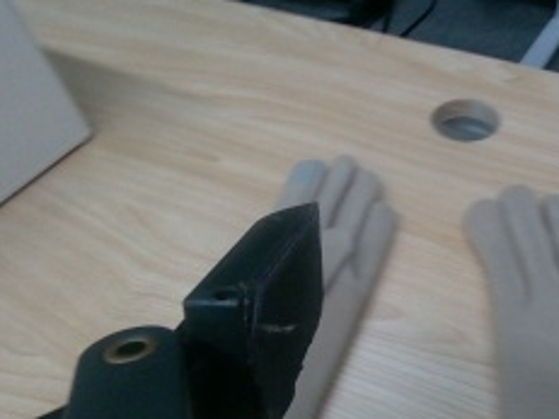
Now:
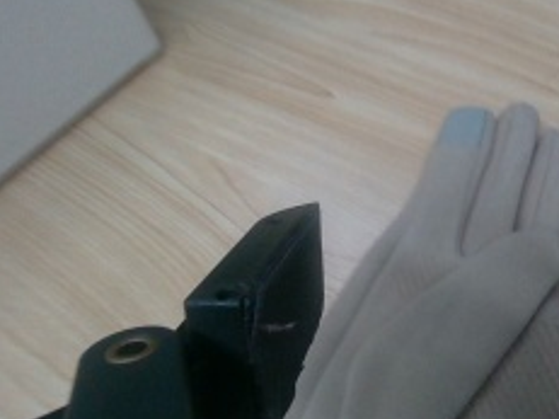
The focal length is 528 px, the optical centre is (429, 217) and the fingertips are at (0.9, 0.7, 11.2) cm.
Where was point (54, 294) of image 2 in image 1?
[4, 300]
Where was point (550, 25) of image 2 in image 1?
[376, 105]
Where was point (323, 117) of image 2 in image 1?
[210, 174]
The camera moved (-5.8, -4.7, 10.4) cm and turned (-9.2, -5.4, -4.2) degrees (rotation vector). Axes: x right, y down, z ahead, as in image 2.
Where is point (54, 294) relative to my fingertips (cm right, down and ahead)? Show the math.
Match in image 1: (4, 300)
Lens distortion: small
Without the rotation = (4, 300) rotated by (9.2, 5.4, 4.2) degrees = (82, 185)
Parallax in y = 185 - 294 = -109 px
Pixels from centre = 185 - 217 = -32 px
Depth = (focal length × move down - pixels from centre × move ahead) / parallax = (528 × (-4.7) - (-32) × 10.4) / (-109) = (-2481.6 - (-332.8)) / (-109) = -2148.8 / (-109) = 19.7 cm
Right of the camera ≈ -14.2 cm
Down from the camera ≈ 2.9 cm
Offset = (right, down, depth) - fingertips = (-14.2, 2.9, 19.7) - (0.9, 0.7, 11.2) = (-15.1, 2.2, 8.5) cm
Between the fingers? no
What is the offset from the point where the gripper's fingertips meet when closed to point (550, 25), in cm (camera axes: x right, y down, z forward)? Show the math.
Match in image 1: (376, 105)
Lens distortion: small
Without the rotation = (376, 105) rotated by (9.2, 5.4, 4.2) degrees = (437, 11)
Parallax in x = 437 - 550 = -113 px
Pixels from centre = 437 - 429 = 8 px
Depth = (focal length × move right - pixels from centre × move ahead) / parallax = (528 × (-5.8) - 8 × 10.4) / (-113) = (-3062.4 - 83.2) / (-113) = -3145.6 / (-113) = 27.8 cm
Right of the camera = (x - centre x) × depth / focal length = (550 - 429) × 27.8 / 528 = 6.4 cm
Down from the camera = (y - centre y) × depth / focal length = (25 - 217) × 27.8 / 528 = -10.1 cm
Offset = (right, down, depth) - fingertips = (6.4, -10.1, 27.8) - (0.9, 0.7, 11.2) = (5.5, -10.8, 16.6) cm
Between the fingers? no
